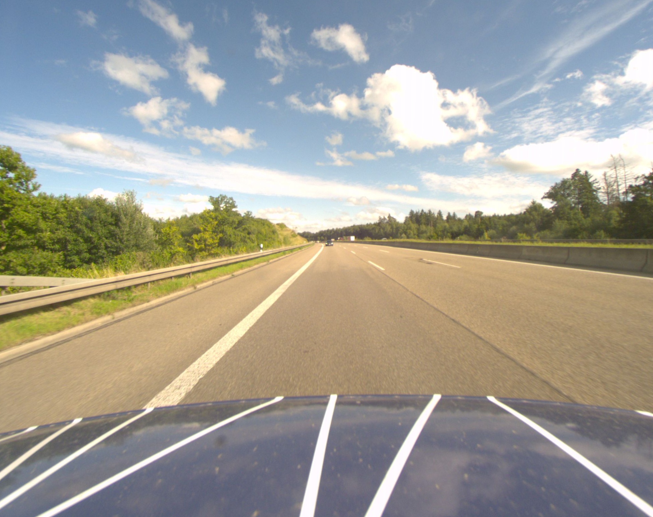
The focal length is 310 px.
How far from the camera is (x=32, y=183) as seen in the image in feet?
37.3

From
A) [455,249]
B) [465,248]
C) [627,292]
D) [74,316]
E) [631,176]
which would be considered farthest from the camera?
[631,176]

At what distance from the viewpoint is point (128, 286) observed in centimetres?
828

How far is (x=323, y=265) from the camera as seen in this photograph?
1917 cm

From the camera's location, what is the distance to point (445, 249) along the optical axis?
2911 centimetres

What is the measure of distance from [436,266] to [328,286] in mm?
7845

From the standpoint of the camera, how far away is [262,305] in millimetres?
8066

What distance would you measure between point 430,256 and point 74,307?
20981 millimetres

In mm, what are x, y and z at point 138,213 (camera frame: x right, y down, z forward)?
(-24659, -6008, 40720)

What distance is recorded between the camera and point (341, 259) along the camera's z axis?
23981mm

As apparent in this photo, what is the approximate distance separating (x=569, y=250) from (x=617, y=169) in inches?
3564

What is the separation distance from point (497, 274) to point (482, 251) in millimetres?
11314

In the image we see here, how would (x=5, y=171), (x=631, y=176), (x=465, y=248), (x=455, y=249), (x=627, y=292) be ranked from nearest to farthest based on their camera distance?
(x=627, y=292), (x=5, y=171), (x=465, y=248), (x=455, y=249), (x=631, y=176)

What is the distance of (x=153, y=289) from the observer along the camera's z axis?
954 centimetres

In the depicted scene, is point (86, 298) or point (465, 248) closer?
point (86, 298)

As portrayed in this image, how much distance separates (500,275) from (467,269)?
248cm

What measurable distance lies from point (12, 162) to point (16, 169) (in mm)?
259

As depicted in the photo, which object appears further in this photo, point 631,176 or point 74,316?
point 631,176

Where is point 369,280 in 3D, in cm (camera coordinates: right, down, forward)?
(164, 81, 1159)

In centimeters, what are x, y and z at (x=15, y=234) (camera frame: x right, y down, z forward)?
(-1106, -89, 1117)

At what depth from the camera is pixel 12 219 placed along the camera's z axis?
11661 mm

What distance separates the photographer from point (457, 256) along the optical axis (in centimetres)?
2215

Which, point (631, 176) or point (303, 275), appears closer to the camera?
point (303, 275)
